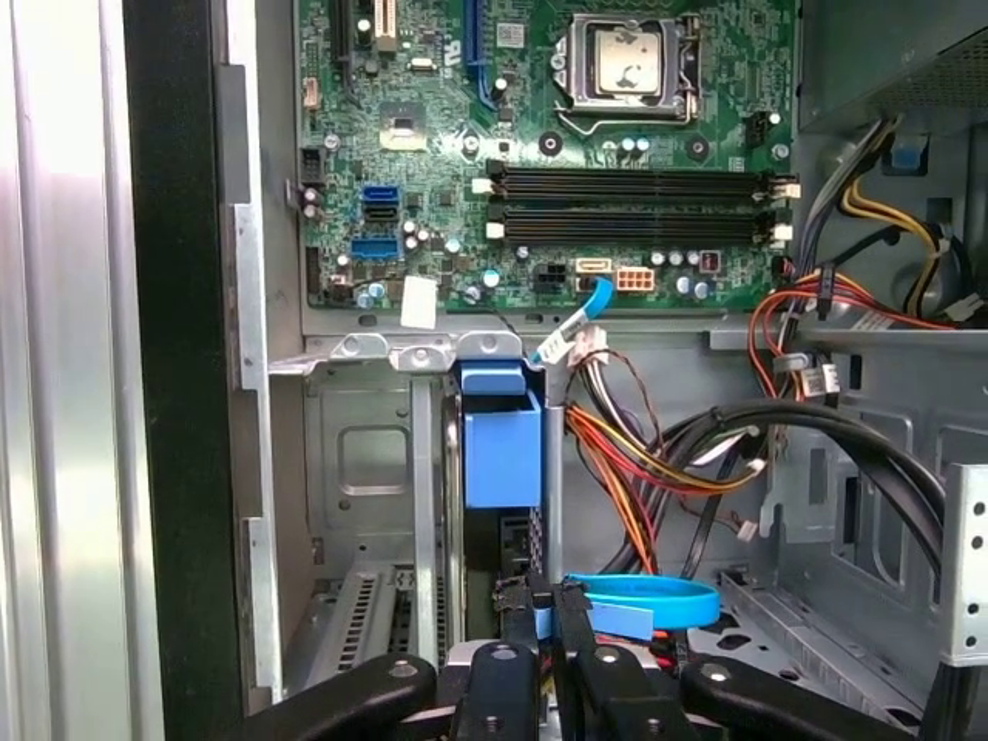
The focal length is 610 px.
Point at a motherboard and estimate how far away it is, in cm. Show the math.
Position in the image: (502, 150)
Opposite edges: (300, 155), (789, 155)
Size in the image = 789 - 300 = 489 px
True size: about 24.4 cm
Distance = focal length * true size / size in the image = 610 * 24.4 / 489 = 30.4 cm
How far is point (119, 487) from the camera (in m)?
0.315
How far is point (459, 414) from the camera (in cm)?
17.3
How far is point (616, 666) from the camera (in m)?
0.110
